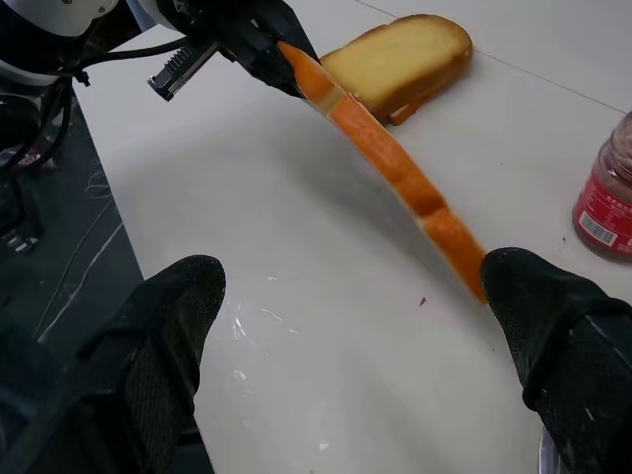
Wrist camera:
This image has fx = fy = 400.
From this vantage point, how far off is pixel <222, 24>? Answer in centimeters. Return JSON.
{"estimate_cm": 19}
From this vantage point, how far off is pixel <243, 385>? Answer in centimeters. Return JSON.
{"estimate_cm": 25}
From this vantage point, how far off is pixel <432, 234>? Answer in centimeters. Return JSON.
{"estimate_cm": 17}
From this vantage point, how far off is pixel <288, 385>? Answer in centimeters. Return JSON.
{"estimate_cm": 24}
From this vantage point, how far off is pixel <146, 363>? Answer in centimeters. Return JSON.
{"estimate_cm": 6}
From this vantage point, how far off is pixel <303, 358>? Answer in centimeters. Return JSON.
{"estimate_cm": 25}
